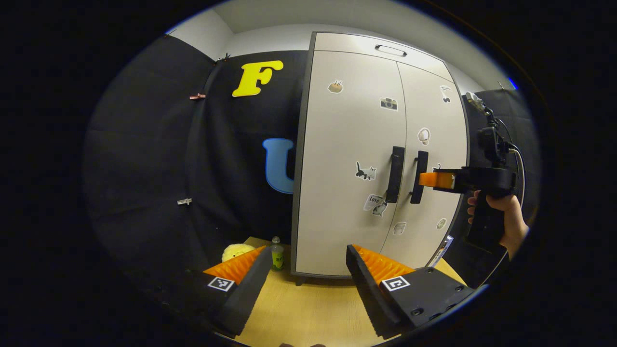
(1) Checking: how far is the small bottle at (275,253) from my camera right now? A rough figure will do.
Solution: 54 cm.
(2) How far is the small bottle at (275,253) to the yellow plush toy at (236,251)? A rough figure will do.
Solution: 17 cm.
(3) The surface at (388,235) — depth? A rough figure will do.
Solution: 37 cm.
